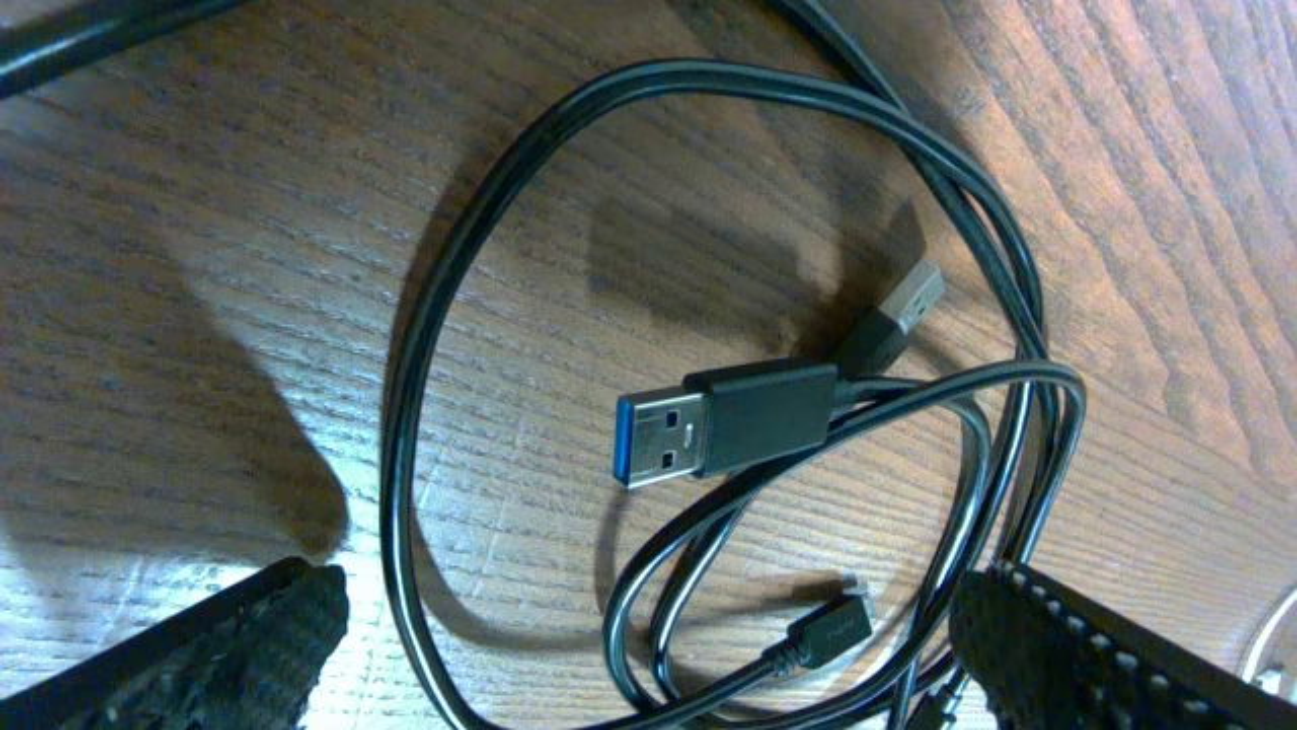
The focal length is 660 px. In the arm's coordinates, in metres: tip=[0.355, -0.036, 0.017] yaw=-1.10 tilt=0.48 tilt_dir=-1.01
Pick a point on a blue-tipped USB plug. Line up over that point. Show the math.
Blue-tipped USB plug: at (724, 422)
Going straight down, the gripper lands at: (576, 497)
Gap right in the picture ≈ 0.013 m
Gap up in the picture ≈ 0.024 m
Picture right, in the arm's axes = (cos(yaw), sin(yaw)) = (cos(-1.10), sin(-1.10)) = (0.454, -0.891)
Picture up, in the arm's axes = (-sin(yaw), cos(yaw)) = (0.891, 0.454)
Move = gap right × picture right + gap up × picture up = 0.013 × (0.454, -0.891) + 0.024 × (0.891, 0.454) = (0.027, -0.001) m
New position = tip + move = (0.355, -0.036) + (0.027, -0.001) = (0.382, -0.037) m
Distance to move = √(0.027² + (-0.001)²) = 0.027 m
Lined up before moving (within 0.02 m)? 0.027 ≥ 0.02, so no
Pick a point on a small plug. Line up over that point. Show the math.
Small plug: at (831, 623)
Going straight down, the gripper lands at: (576, 497)
Gap right in the picture ≈ 0.058 m
Gap up in the picture ≈ -0.049 m
Picture right, in the arm's axes = (cos(yaw), sin(yaw)) = (cos(-1.10), sin(-1.10)) = (0.454, -0.891)
Picture up, in the arm's axes = (-sin(yaw), cos(yaw)) = (0.891, 0.454)
Move = gap right × picture right + gap up × picture up = 0.058 × (0.454, -0.891) + (-0.049) × (0.891, 0.454) = (-0.017, -0.074) m
New position = tip + move = (0.355, -0.036) + (-0.017, -0.074) = (0.338, -0.110) m
Distance to move = √((-0.017)² + (-0.074)²) = 0.076 m
Lined up before moving (within 0.02 m)? 0.076 ≥ 0.02, so no
